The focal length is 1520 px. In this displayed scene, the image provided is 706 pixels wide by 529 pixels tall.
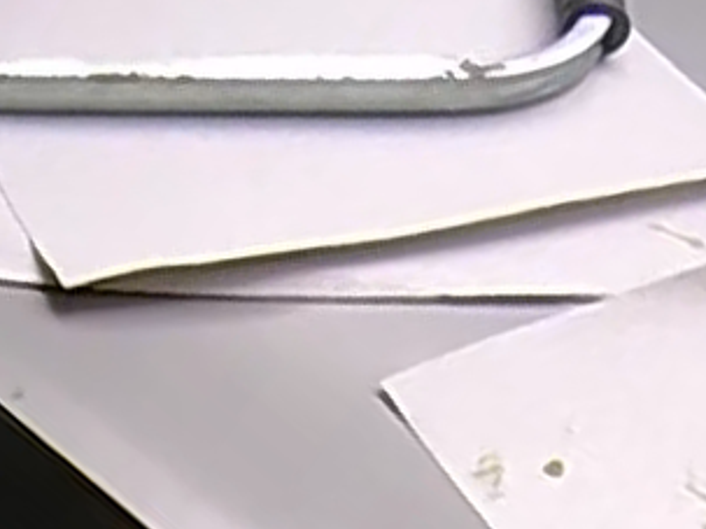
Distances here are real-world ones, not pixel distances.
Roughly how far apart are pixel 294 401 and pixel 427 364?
4.7cm

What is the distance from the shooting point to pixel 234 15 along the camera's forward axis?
0.64 m

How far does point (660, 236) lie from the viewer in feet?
1.75

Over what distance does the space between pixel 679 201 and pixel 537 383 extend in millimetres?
118

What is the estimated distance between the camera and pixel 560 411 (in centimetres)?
46.0

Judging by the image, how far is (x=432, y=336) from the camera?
1.577ft

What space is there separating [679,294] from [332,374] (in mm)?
123

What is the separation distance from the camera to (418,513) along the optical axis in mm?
417

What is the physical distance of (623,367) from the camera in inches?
18.79

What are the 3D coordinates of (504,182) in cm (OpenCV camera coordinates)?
(5.3, -2.8, 54.5)

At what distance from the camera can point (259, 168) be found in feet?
1.76

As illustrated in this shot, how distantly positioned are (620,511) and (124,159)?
0.706 feet

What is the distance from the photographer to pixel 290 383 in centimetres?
45.5

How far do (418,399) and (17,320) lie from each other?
12.3 cm

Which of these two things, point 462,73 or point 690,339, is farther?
point 462,73

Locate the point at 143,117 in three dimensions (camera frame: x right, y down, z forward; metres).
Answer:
(-0.077, -0.054, 0.558)

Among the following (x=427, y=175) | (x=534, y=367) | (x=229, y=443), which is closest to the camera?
(x=229, y=443)

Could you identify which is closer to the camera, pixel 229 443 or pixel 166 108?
pixel 229 443

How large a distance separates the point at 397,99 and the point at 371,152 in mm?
29

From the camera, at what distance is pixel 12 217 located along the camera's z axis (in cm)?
49.6

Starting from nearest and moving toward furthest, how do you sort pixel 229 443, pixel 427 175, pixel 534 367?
pixel 229 443, pixel 534 367, pixel 427 175

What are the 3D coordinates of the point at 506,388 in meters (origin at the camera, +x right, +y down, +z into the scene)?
(0.047, 0.038, 0.466)

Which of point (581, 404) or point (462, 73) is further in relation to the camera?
point (462, 73)
